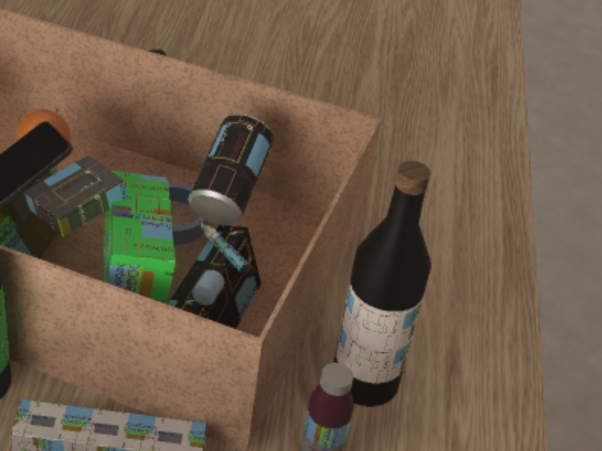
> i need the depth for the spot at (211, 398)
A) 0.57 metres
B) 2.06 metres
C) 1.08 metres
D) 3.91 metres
C
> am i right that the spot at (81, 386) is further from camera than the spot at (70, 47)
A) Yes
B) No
B
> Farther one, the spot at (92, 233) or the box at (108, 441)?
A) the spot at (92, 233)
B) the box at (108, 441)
A
